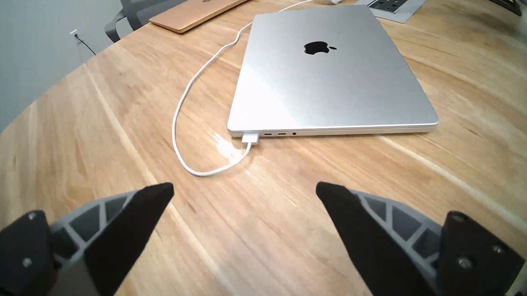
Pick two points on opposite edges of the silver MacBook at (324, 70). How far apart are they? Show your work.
Actual size ~ 21.9 cm
Opposite edges: (239, 73), (409, 68)
Apparent size = sqrt((409 - 239)**2 + (73 - 68)**2) = 170 px
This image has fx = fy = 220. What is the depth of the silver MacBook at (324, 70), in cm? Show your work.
Distance = focal length * actual size / apparent size = 220 * 21.9 / 170 = 28.3 cm
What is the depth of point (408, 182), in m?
0.183
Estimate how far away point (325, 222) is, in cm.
17.8
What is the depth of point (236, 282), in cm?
16.0
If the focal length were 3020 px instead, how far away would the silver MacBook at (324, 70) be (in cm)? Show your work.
Distance = focal length * actual size / apparent size = 3020 * 21.9 / 170 = 389.0 cm
